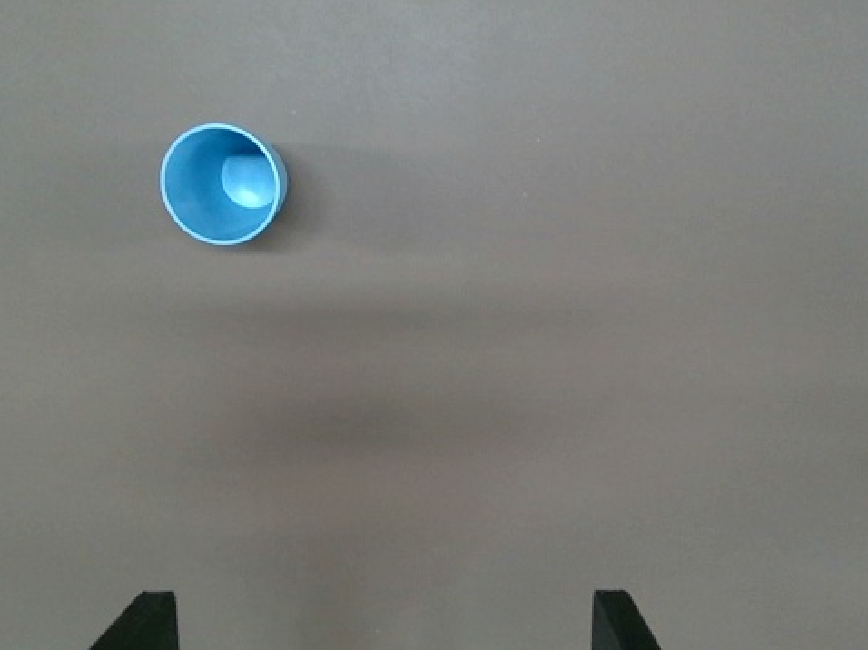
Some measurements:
> From this photo, how wide is the blue cup at pixel (222, 178) in cm? Format: JSON
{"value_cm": 8.8}
> Give the depth of the blue cup at pixel (222, 178) relative to the camera. Report lengths in cm. Format: JSON
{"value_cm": 55.5}
